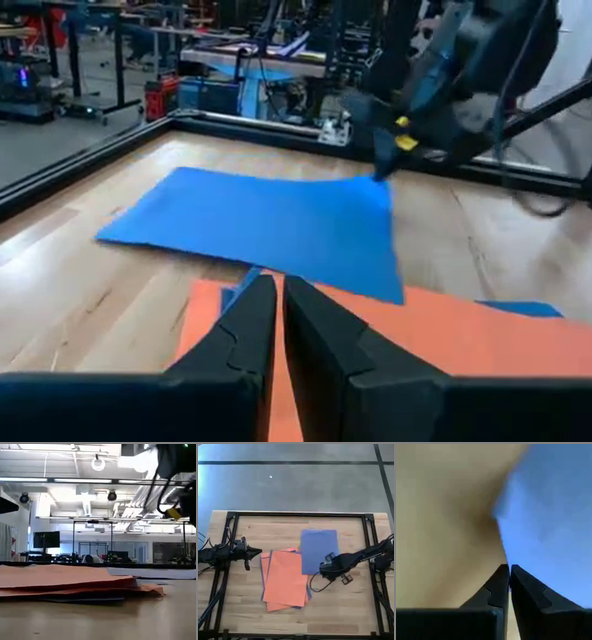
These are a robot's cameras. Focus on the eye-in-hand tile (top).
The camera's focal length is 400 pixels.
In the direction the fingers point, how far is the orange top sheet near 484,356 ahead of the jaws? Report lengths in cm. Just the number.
15.7
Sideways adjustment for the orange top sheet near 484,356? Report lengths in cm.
17.9 right
